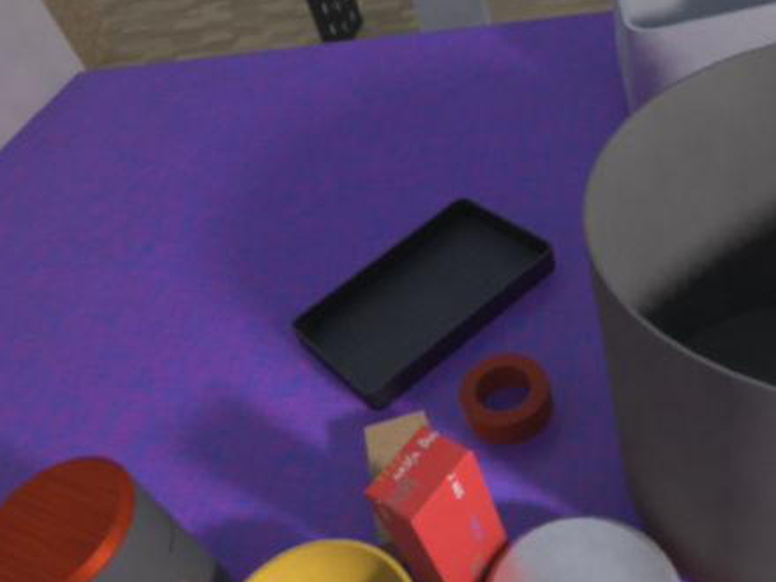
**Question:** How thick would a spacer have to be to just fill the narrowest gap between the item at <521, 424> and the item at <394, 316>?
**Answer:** About 33 millimetres.

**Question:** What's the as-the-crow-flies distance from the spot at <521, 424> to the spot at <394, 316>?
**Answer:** About 140 millimetres.

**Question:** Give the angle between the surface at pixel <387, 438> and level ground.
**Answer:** About 0 deg.

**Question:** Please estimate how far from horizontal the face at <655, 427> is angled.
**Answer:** About 90 deg.

